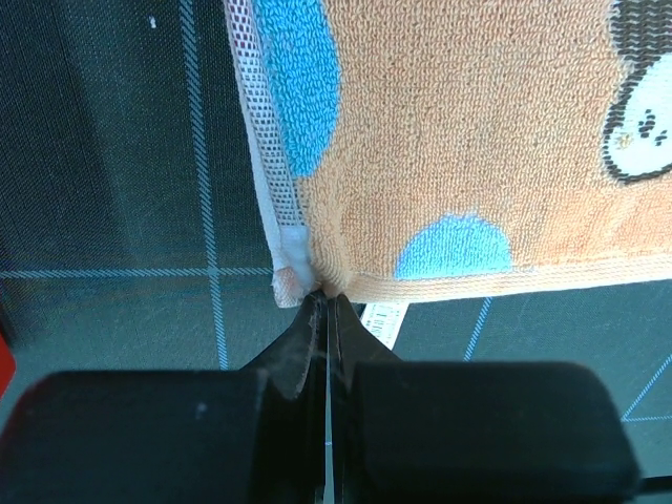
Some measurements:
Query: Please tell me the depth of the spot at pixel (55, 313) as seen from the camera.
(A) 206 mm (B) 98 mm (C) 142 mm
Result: (C)
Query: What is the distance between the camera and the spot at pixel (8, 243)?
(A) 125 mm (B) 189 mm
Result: (A)
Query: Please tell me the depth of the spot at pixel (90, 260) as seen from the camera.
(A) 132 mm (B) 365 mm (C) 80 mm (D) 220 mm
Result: (A)
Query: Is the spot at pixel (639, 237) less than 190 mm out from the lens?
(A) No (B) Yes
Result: (B)
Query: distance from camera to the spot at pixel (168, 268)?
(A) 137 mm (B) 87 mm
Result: (A)
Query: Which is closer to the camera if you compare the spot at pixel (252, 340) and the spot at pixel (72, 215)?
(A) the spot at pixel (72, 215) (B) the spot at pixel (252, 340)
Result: (A)
